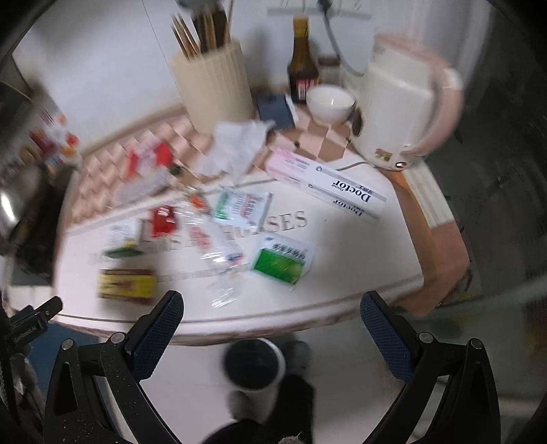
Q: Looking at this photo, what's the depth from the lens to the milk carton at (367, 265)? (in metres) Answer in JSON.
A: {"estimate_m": null}
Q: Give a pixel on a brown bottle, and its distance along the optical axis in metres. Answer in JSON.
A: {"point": [303, 65], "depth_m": 0.368}
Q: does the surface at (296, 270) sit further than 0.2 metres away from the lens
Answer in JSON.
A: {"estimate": true}
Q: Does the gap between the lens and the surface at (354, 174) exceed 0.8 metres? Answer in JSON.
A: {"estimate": false}
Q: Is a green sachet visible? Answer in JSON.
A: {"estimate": true}
